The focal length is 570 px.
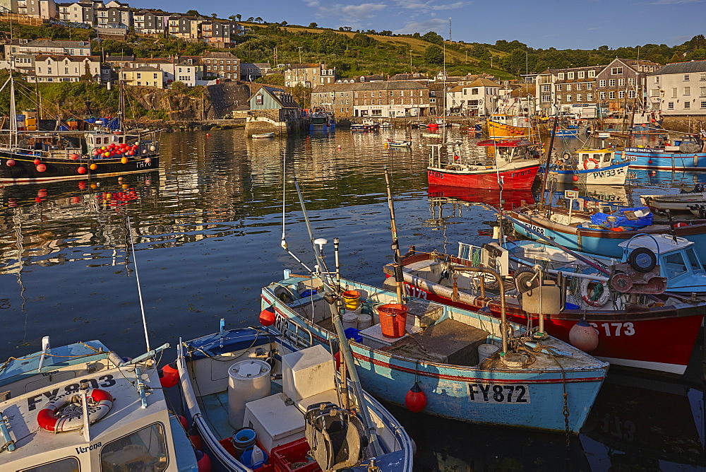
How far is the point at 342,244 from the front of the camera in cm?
2606

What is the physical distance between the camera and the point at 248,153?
7206cm

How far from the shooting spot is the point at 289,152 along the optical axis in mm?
72562

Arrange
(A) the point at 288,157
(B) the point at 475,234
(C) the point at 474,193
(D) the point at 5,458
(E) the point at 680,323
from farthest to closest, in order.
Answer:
(A) the point at 288,157 > (C) the point at 474,193 > (B) the point at 475,234 > (E) the point at 680,323 > (D) the point at 5,458

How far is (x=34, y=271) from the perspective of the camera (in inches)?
880

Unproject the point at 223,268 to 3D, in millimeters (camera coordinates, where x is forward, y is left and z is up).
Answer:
(22422, 5073, -1286)

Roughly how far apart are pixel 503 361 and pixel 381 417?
3.17 meters

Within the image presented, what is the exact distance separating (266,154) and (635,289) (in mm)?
60888

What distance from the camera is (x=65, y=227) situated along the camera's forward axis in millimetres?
30484

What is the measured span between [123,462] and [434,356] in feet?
21.6

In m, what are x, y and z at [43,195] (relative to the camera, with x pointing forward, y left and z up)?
(41.34, 22.35, 2.93)

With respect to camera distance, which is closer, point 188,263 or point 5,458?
point 5,458

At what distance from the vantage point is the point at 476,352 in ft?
41.2

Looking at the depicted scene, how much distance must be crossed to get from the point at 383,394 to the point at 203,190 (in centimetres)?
3320

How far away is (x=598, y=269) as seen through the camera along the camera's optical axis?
1538 cm

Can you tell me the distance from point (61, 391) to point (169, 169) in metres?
51.8

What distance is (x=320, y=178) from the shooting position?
1887 inches

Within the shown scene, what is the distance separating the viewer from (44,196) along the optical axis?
4075cm

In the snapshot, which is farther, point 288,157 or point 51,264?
point 288,157

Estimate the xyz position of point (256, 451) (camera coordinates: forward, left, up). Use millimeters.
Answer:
(8641, 1454, -3244)

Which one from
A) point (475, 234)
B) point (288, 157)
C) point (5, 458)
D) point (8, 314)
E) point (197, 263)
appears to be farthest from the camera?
point (288, 157)

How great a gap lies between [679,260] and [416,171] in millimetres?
37896

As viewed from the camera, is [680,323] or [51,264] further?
[51,264]
